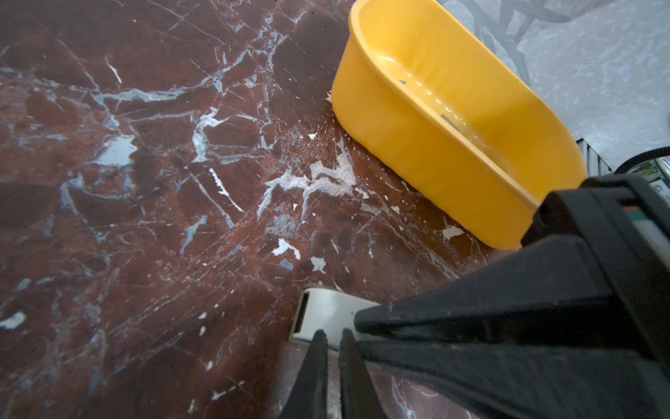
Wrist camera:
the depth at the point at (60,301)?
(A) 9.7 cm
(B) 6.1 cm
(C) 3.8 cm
A

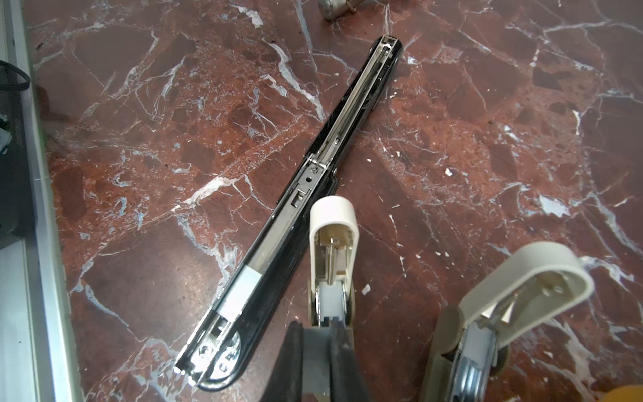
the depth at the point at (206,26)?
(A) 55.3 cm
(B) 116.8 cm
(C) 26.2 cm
C

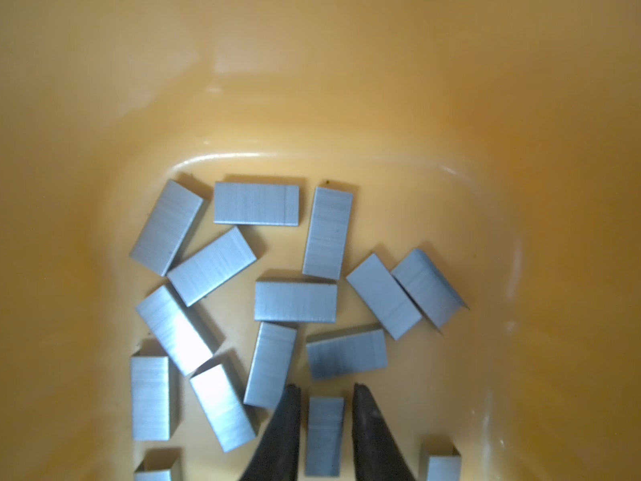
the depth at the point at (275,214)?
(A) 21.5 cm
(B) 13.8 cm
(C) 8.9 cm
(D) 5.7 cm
C

